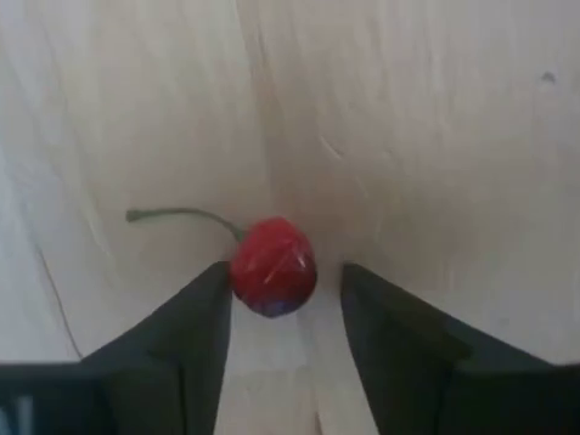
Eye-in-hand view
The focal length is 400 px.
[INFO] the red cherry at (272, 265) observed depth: 0.09 m
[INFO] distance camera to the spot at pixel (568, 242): 0.11 m
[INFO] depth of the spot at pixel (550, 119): 0.10 m
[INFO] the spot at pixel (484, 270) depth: 0.11 m
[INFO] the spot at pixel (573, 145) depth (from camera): 0.10 m
